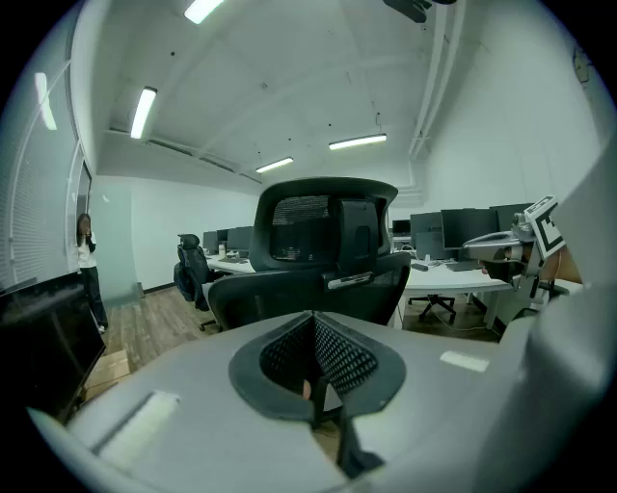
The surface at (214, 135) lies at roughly 225.2cm from the camera.
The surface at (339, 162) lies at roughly 345.8cm from the camera.
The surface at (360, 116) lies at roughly 215.3cm from the camera.
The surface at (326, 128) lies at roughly 254.3cm from the camera.
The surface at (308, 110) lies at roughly 203.2cm from the camera.
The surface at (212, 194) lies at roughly 308.1cm from the camera.
